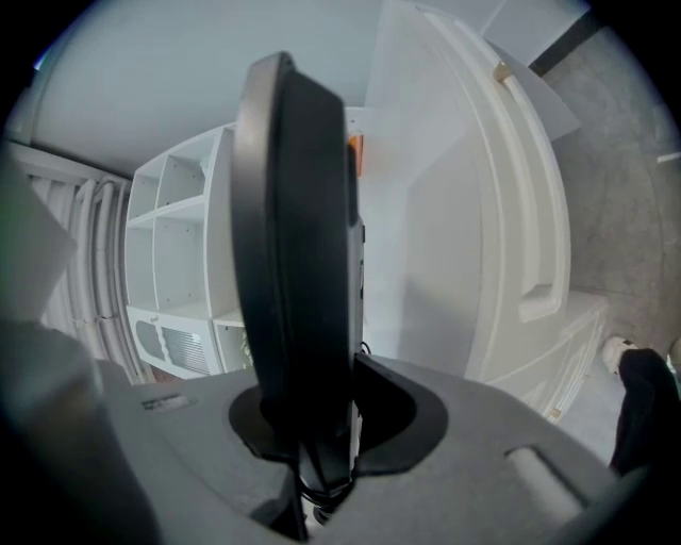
Query: Pixel (206,208) or pixel (217,261): which one is farther away from the camera? Tell me briefly.
Result: Between pixel (206,208) and pixel (217,261), the greater distance from the camera belongs to pixel (217,261).
Query: How distant is pixel (204,252) from pixel (206,208) (cm)? Tell me briefly.
Result: The estimated distance from pixel (204,252) to pixel (206,208) is 14.7cm.
Query: Which lies at a shorter distance from the camera: pixel (231,314) or pixel (204,252)? Tell me briefly.
Result: Checking pixel (231,314) against pixel (204,252), the one with less depth is pixel (204,252).
Query: At what distance from the camera does pixel (366,327) appear (cm)? Tell me briefly.
Result: In camera coordinates, pixel (366,327) has a depth of 42.9cm.
